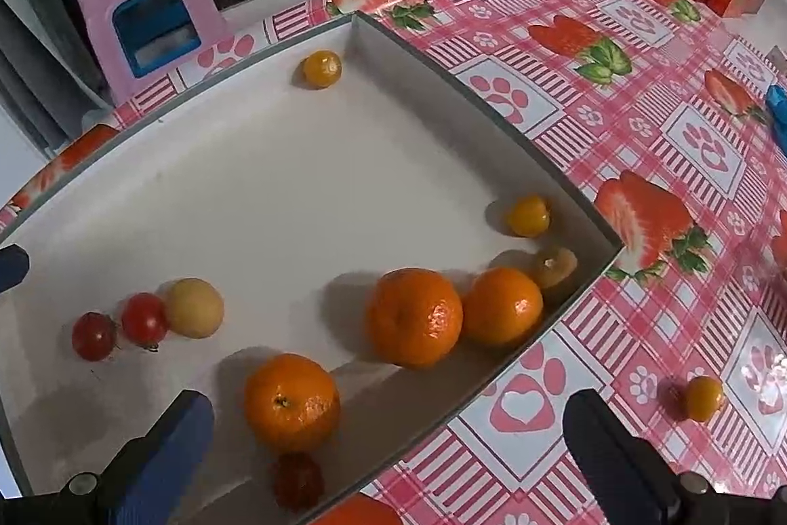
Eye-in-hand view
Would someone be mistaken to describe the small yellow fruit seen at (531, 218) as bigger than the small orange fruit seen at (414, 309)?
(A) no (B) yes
B
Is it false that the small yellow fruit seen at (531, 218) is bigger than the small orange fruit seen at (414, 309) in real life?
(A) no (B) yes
B
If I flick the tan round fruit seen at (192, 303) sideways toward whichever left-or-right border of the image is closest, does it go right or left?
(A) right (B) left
B
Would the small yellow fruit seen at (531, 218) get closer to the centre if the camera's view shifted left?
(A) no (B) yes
A
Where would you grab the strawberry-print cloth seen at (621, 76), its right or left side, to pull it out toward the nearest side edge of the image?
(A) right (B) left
A
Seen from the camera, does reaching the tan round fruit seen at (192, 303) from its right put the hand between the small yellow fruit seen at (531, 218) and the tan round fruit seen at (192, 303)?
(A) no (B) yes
B
